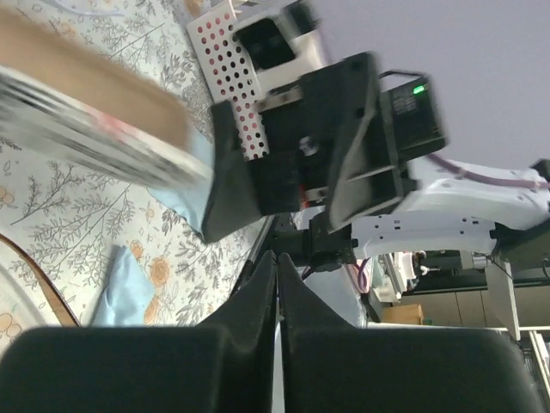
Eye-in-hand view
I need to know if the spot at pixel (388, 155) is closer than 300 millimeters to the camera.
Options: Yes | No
Yes
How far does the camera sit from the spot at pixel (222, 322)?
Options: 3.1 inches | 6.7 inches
3.1 inches
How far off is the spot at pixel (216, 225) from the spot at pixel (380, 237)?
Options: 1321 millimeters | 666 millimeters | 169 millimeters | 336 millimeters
336 millimeters
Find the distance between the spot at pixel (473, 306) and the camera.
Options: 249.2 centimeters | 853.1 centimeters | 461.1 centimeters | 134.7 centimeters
461.1 centimeters
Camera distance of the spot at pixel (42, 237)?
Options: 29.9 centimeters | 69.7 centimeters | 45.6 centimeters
29.9 centimeters
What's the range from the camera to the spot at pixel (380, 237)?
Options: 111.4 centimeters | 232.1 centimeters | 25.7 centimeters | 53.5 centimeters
53.5 centimeters
